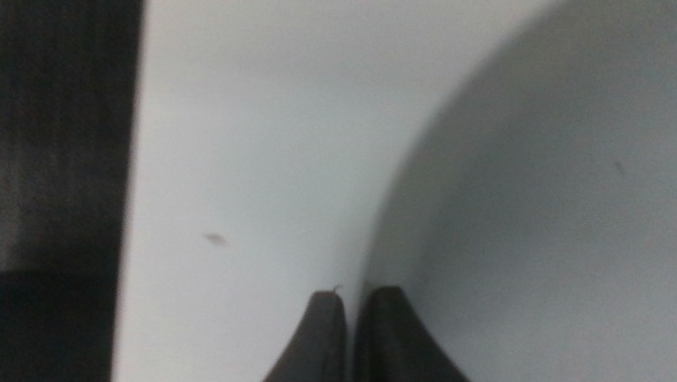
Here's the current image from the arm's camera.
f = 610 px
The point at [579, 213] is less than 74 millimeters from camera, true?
No.
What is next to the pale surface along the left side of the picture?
A very dark area lies next to the pale surface on the left.
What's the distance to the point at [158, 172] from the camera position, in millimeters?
Approx. 136 millimeters.
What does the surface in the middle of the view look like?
It is a plain, pale whitish-grey surface with a small dark mark on it.
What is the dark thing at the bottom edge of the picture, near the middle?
It looks like the pair of dark gripper fingertips belonging to the robot or hand-held tool.
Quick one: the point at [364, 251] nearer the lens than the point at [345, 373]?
No.
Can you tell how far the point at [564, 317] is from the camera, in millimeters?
Approx. 136 millimeters.
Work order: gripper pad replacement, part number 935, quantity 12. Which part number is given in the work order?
The part number is 935.
